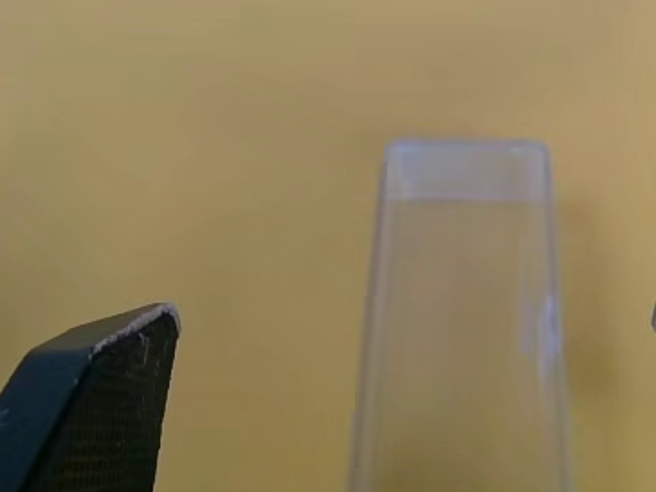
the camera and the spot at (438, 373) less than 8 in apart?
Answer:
yes
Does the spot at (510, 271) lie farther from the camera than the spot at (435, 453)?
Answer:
yes
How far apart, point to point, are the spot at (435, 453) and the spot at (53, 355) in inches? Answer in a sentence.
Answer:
They're about 3.4 in apart.
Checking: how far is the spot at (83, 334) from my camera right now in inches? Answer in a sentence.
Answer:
The depth is 3.3 in.
